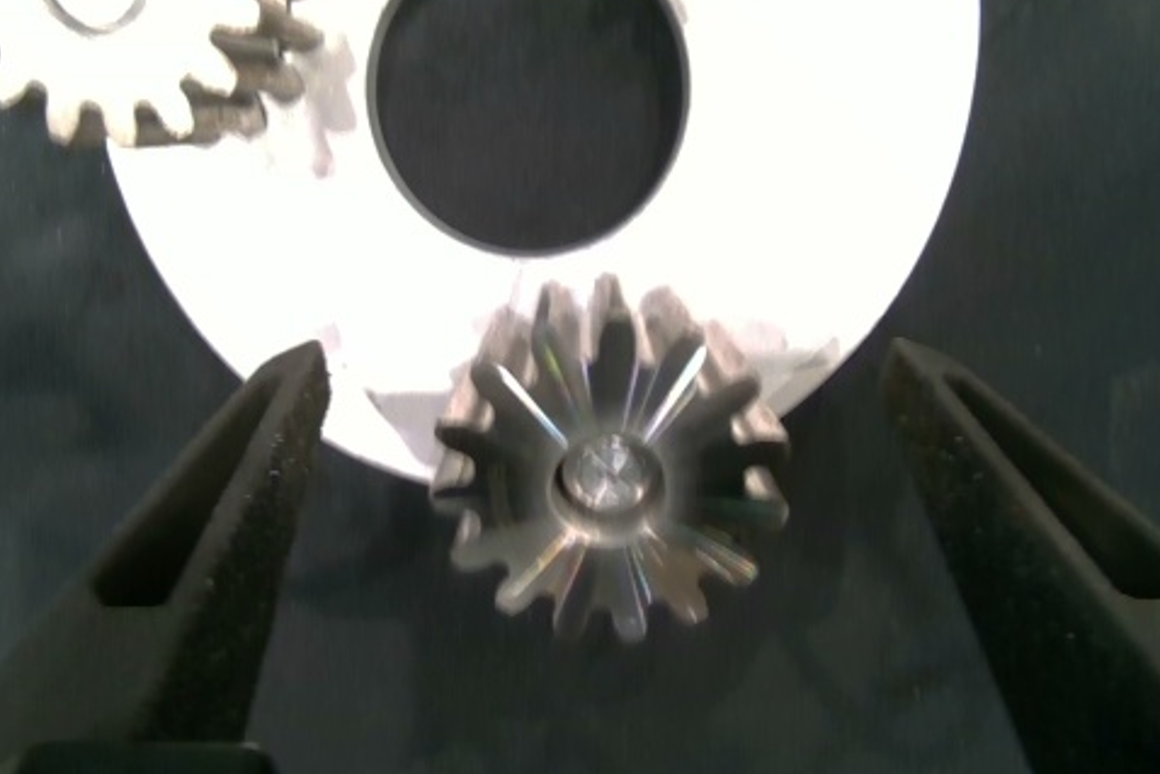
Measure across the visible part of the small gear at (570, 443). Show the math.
True size: about 4.8 cm
Endpoints: (459, 385), (751, 538)
Apparent size = sqrt((751 - 459)^2 + (538 - 385)^2) = 330 px
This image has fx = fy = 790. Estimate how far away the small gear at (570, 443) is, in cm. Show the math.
Distance from the camera = focal length * true size / apparent size = 790 * 4.8 / 330 = 11.5 cm
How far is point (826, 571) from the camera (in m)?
0.16
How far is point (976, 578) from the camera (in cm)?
9.9
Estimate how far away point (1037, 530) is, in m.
0.09
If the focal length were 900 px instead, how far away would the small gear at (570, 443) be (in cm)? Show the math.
Distance from the camera = focal length * true size / apparent size = 900 * 4.8 / 330 = 13.1 cm
